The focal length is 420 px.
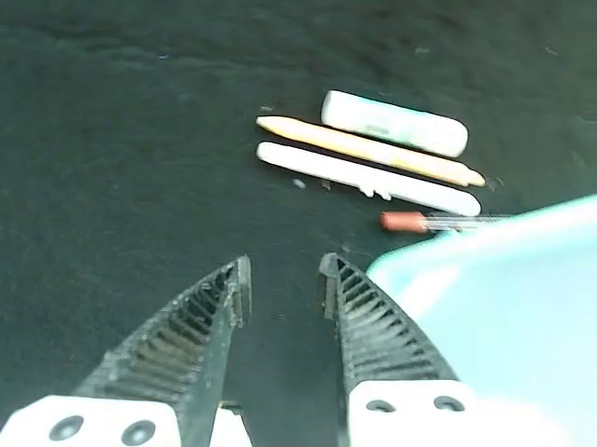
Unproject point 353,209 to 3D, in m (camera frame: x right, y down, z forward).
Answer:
(0.036, -0.008, 0.277)

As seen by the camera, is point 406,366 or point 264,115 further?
point 264,115

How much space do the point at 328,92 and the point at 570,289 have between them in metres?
0.191

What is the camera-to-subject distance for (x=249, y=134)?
305 millimetres

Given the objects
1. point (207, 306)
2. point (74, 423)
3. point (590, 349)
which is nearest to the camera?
point (74, 423)

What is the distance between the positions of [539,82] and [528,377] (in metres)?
0.175

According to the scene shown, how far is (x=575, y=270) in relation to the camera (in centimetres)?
23.8

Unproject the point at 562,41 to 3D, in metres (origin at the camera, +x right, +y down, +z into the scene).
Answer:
(0.162, -0.111, 0.258)

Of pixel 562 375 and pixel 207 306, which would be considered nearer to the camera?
pixel 207 306

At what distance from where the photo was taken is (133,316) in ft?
0.998

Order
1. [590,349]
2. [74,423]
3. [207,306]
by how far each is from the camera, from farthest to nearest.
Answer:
[590,349], [207,306], [74,423]

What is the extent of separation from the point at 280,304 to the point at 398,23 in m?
0.207

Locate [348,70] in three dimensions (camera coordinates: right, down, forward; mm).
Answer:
(35, -105, 293)

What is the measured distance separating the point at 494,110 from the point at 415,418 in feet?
0.785

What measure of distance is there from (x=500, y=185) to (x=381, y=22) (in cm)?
13.7

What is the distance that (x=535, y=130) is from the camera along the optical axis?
0.836 feet

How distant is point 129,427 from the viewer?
0.071 meters

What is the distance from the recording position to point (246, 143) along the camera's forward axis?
304 millimetres

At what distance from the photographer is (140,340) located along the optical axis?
9.7 cm

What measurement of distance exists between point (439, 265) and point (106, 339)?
0.237m

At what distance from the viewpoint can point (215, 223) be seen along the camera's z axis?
30.0 cm

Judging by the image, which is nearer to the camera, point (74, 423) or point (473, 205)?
point (74, 423)

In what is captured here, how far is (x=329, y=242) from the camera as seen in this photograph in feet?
0.910
